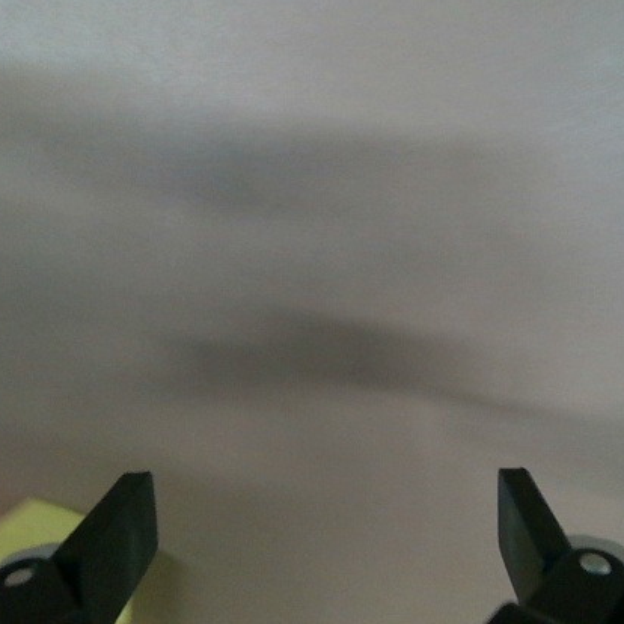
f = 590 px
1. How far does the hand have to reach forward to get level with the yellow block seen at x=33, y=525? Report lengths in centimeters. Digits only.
13
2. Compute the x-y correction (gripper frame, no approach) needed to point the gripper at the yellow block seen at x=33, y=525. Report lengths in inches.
6 left, 4 down
